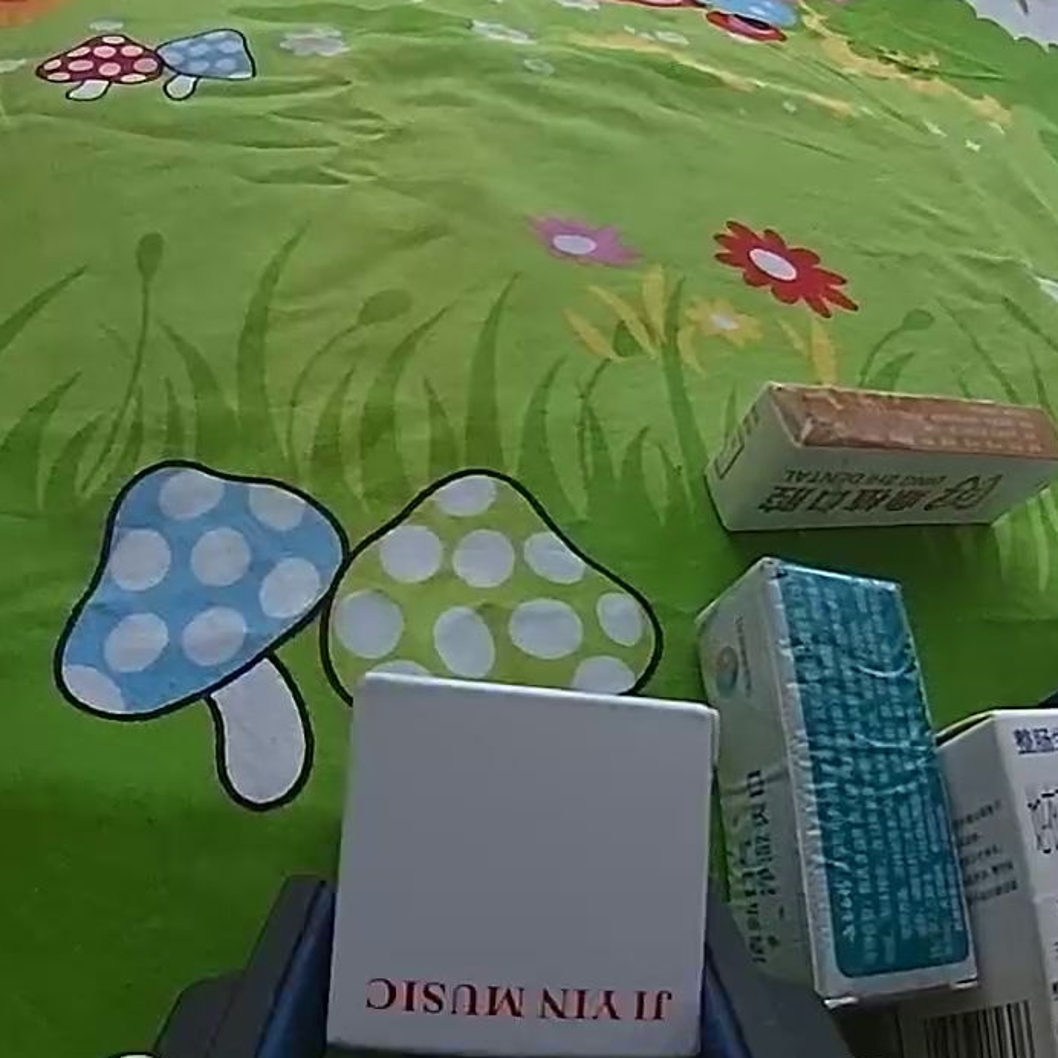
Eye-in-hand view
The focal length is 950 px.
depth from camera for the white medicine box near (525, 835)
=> 0.098 m
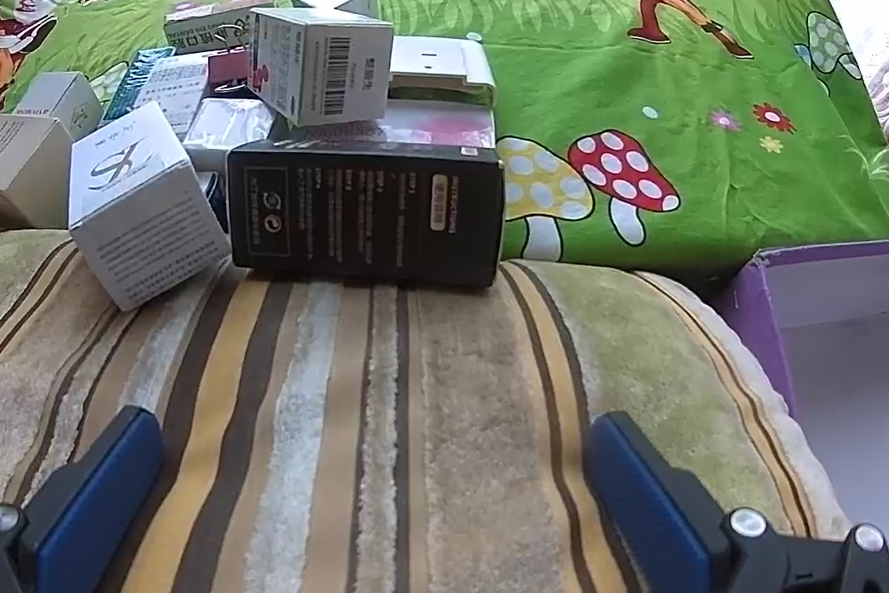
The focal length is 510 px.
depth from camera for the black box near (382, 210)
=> 0.147 m
